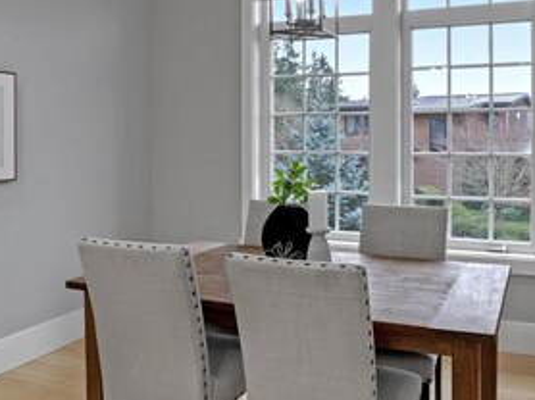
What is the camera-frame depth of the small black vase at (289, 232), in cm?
237.7
